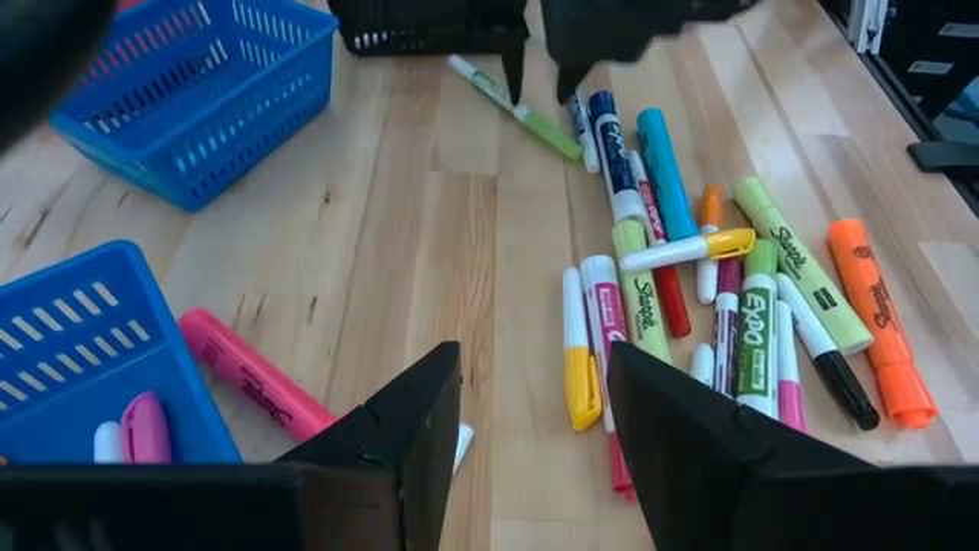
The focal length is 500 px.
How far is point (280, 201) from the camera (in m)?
0.293
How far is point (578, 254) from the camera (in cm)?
28.4
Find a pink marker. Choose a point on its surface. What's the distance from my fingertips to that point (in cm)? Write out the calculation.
Where the fingertips would meet: at (538, 367), depth ≈ 11.0 cm
Pink marker: at (251, 375), depth ≈ 21.3 cm
Ahead = object depth - fingertip depth = 21.3 - 11.0 = 10.3 cm
Right of the fingertips ≈ -11.4 cm
Down from the fingertips ≈ 2.2 cm
Straight-line distance = √(ahead² + right² + down²) = √(10.3² + (-11.4)² + 2.2²) = 15.5 cm
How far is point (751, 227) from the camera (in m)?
0.304
